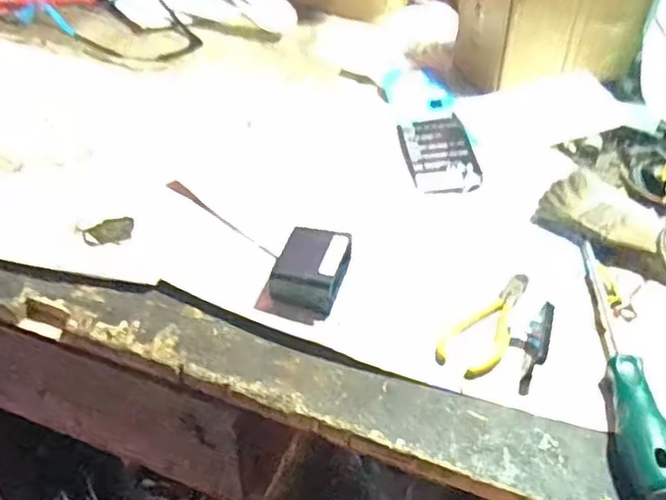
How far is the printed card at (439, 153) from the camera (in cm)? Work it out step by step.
Edges: (427, 118), (452, 193)
True size: about 6.6 cm
Apparent size = sqrt((452 - 427)^2 + (193 - 118)^2) = 79 px
Focal length: about 660 px
Depth = focal length * true size / apparent size = 660 * 6.6 / 79 = 55.1 cm
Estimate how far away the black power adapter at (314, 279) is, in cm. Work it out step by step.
Edges: (325, 229), (293, 308)
True size: about 5.5 cm
Apparent size = sqrt((325 - 293)^2 + (308 - 229)^2) = 85 px
Depth = focal length * true size / apparent size = 660 * 5.5 / 85 = 42.7 cm
